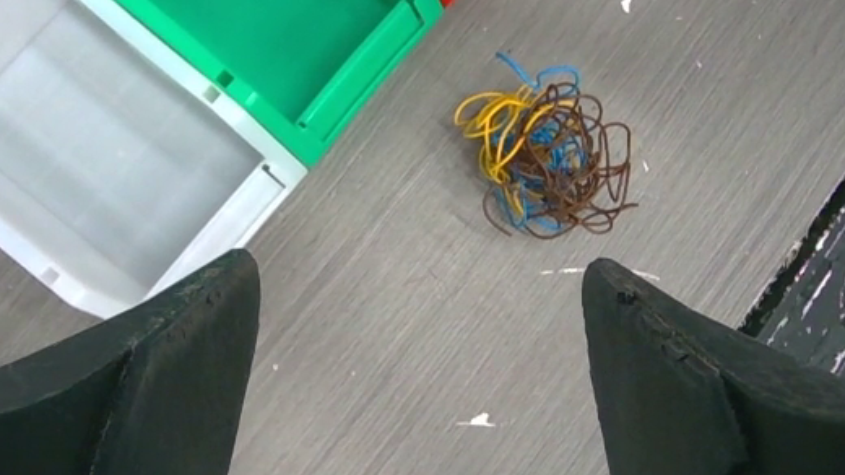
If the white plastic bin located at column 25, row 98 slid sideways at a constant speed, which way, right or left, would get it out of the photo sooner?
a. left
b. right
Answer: a. left
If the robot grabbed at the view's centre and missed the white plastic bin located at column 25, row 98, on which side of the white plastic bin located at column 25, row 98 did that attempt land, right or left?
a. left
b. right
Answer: b. right
